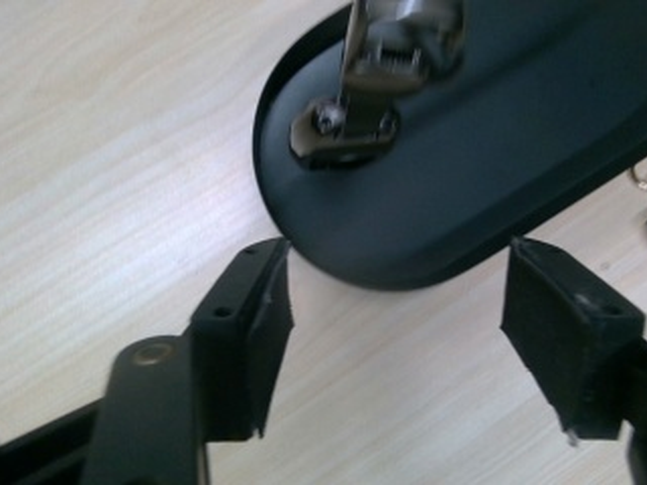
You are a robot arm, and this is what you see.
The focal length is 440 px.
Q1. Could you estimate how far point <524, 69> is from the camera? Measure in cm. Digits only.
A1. 25.6

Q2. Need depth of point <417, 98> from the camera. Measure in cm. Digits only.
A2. 25.5

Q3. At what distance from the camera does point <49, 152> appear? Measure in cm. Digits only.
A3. 25.0

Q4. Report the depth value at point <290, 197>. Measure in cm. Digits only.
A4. 25.5

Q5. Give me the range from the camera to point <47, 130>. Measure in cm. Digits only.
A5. 24.9

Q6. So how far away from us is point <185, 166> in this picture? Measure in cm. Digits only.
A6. 25.3

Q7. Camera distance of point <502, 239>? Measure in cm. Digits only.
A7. 25.6

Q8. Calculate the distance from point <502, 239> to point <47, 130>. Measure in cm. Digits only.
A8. 26.5

